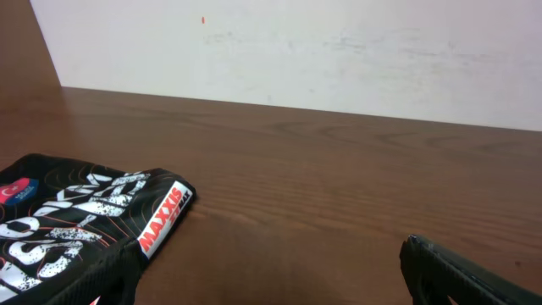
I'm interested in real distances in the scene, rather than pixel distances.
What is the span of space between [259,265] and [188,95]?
1.542 feet

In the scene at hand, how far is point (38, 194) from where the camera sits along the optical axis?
0.310 meters

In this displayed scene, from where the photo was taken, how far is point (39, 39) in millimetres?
607

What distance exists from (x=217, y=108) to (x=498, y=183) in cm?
51.9

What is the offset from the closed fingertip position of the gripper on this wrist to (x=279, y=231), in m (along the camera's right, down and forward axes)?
(0.008, 0.055, 0.220)

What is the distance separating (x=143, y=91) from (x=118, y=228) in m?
0.462

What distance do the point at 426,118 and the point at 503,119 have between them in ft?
0.538

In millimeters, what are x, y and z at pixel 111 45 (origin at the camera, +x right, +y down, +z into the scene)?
(-354, -238, 598)

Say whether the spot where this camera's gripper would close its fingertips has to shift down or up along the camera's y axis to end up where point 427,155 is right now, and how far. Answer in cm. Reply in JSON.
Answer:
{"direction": "up", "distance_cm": 3.1}

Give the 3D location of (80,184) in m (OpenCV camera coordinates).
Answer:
(-0.233, 0.037, 0.330)

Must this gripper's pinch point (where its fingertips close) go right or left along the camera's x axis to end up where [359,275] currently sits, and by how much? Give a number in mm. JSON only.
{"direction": "right", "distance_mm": 88}

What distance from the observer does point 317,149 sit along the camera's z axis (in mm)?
475

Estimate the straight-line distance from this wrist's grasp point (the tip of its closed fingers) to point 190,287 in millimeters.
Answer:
196

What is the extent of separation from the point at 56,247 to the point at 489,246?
0.447 m

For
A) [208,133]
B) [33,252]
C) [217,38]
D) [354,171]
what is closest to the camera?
[33,252]

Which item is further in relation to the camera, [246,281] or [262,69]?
[262,69]

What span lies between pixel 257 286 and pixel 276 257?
37 mm

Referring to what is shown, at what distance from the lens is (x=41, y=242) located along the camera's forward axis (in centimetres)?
24.1

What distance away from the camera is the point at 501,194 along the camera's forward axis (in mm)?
401

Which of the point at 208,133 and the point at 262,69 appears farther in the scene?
the point at 262,69

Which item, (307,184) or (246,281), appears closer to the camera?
(246,281)

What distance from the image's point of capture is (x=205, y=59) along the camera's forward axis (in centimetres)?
58.6

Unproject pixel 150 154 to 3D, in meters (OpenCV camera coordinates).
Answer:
(-0.192, 0.001, 0.432)

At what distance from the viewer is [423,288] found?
0.272 feet

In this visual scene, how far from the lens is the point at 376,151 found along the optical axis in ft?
1.581

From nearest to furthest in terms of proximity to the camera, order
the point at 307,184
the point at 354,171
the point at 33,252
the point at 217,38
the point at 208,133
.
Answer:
1. the point at 33,252
2. the point at 307,184
3. the point at 354,171
4. the point at 208,133
5. the point at 217,38

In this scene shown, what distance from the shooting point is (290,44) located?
21.68 inches
